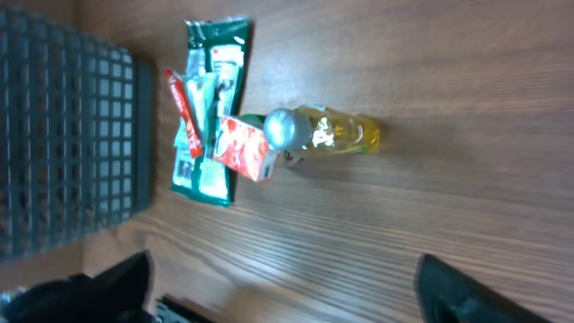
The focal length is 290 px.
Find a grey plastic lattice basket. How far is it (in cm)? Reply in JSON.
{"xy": [76, 84], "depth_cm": 46.7}
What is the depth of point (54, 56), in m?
0.44
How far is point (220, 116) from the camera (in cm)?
45.2
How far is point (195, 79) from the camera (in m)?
0.47
